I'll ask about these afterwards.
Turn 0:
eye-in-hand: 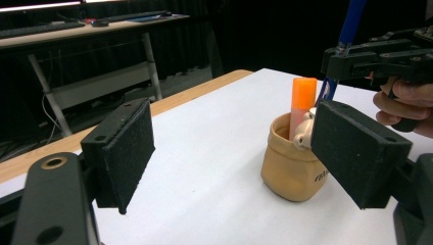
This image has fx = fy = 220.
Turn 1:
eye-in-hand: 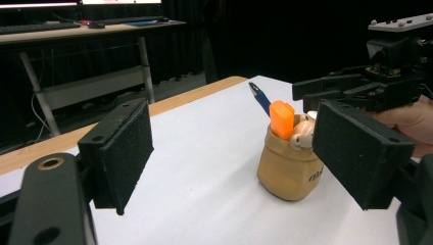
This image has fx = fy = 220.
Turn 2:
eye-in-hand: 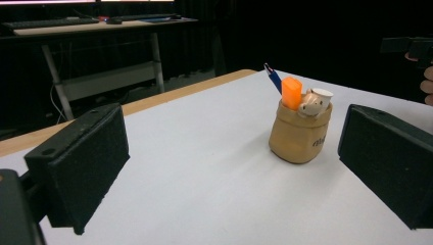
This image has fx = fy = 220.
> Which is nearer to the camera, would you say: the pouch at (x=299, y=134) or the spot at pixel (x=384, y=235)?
the spot at pixel (x=384, y=235)
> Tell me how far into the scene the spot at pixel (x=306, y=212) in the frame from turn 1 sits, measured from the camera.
about 25.1 centimetres
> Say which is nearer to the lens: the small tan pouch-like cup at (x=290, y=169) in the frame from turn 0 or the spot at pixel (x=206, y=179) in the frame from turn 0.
the small tan pouch-like cup at (x=290, y=169) in the frame from turn 0
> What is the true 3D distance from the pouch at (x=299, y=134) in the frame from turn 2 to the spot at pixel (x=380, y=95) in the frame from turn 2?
about 38.5 centimetres
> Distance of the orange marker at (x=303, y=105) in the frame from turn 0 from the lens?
about 25.8 centimetres
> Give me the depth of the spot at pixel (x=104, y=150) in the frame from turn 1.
about 6.9 centimetres
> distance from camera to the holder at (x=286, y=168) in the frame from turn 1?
about 24.7 centimetres
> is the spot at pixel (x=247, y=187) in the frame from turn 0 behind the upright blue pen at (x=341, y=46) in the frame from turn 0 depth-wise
yes
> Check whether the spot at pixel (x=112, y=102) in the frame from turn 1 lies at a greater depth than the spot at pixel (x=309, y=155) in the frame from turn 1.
yes
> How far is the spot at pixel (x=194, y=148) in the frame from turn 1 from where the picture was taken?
about 36.3 centimetres
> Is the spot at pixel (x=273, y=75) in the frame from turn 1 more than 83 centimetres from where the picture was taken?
yes
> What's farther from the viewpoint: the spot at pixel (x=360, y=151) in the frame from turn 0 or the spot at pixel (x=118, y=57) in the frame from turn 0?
the spot at pixel (x=118, y=57) in the frame from turn 0
